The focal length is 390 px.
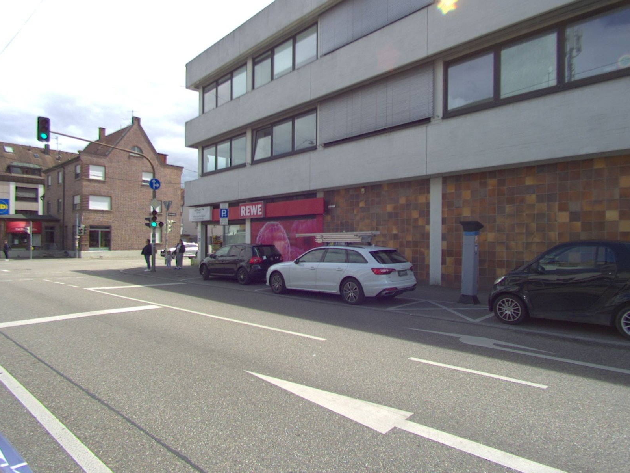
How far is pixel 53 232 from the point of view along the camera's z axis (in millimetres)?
41216

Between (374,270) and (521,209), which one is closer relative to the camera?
(374,270)

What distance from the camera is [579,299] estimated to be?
22.3ft

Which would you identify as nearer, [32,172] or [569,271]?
[569,271]

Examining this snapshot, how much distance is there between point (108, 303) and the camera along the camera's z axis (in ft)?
30.7

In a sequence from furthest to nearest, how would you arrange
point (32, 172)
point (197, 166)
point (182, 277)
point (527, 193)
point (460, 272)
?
point (32, 172), point (197, 166), point (182, 277), point (460, 272), point (527, 193)

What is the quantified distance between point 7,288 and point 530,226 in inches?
629

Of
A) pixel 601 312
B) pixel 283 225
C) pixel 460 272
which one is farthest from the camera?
pixel 283 225

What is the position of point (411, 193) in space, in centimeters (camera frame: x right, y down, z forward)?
(325, -142, 1343)

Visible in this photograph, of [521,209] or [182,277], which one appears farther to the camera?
[182,277]

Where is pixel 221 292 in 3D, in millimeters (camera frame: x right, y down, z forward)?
(-2837, 1664, 11867)

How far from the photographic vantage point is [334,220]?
626 inches

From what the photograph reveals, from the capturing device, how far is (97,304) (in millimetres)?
9273

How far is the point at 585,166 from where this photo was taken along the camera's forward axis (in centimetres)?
993

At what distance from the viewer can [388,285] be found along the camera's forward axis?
9225 mm

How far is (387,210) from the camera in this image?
14.1 meters

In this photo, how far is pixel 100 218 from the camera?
3837cm

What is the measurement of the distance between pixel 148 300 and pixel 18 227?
1492 inches

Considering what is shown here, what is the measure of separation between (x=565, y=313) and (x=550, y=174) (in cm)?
494

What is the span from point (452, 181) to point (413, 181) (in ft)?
4.49

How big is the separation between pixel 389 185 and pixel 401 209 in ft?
3.25

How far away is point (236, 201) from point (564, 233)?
49.5ft

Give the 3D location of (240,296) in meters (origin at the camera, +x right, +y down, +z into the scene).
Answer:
(-2.12, 1.65, 11.14)
